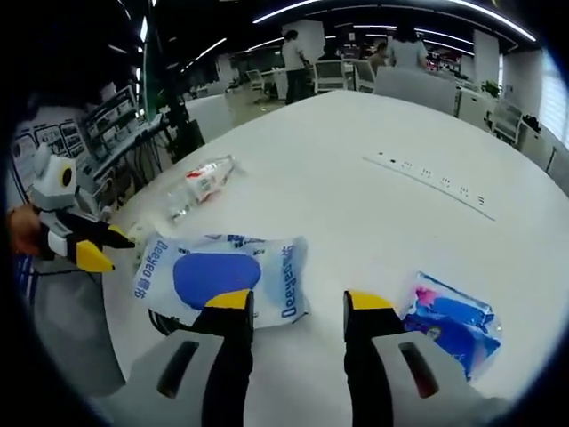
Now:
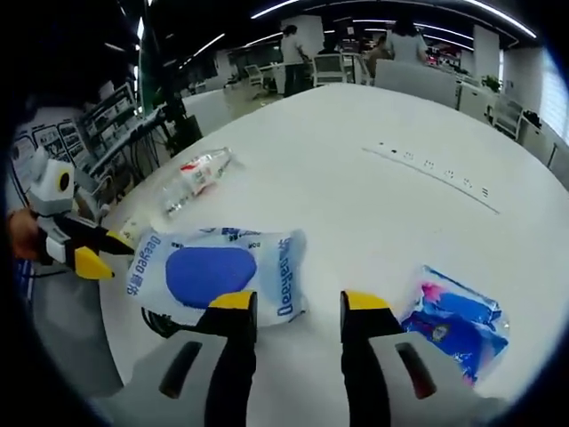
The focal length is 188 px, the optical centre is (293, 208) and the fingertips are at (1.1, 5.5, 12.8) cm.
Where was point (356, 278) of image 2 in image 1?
[355, 282]
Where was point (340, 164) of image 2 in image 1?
[340, 173]
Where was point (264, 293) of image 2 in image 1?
[268, 296]
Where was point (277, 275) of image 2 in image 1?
[281, 280]
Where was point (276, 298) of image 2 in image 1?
[280, 301]
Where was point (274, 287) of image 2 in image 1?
[278, 291]
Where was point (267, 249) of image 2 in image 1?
[271, 256]
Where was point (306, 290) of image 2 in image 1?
[308, 293]
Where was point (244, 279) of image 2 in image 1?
[249, 284]
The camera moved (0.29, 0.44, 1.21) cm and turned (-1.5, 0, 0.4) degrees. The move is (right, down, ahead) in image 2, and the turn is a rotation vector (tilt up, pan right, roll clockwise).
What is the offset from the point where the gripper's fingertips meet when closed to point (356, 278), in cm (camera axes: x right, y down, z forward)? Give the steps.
Match in image 1: (355, 282)
Lens distortion: small
Without the rotation = (355, 282) rotated by (1.5, 0, -0.4) degrees = (355, 276)
Disparity in y = 276 - 278 = -2 px, too small to triangulate
Depth by eye: about 16.8 cm
Right of the camera: about 6.1 cm
Down from the camera: about 6.9 cm
From the fingertips = (right, down, depth) - fingertips = (6.1, 6.9, 16.8) - (1.1, 5.5, 12.8) = (5.0, 1.4, 4.0) cm
Between the fingers? no
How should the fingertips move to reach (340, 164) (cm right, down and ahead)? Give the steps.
Match in image 1: (340, 173)
Lens distortion: small
Without the rotation = (340, 173) rotated by (1.5, 0, -0.4) degrees = (340, 168)
Disparity in y = 168 - 164 = 4 px, too small to triangulate
Depth by eye: about 29.7 cm
Right of the camera: about 7.6 cm
Down from the camera: about -7.3 cm
From the fingertips = (right, down, depth) - fingertips = (7.6, -7.3, 29.7) - (1.1, 5.5, 12.8) = (6.5, -12.8, 16.9) cm
Between the fingers? no
